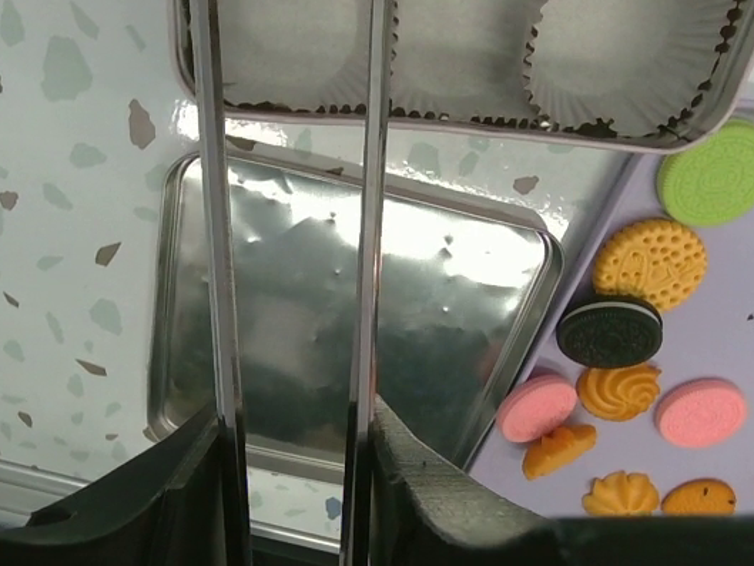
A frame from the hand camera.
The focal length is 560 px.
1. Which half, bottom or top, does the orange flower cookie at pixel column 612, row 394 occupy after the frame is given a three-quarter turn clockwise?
top
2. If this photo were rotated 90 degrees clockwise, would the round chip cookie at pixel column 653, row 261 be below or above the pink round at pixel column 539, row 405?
below
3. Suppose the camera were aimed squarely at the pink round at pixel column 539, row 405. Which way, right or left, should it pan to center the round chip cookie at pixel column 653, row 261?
right
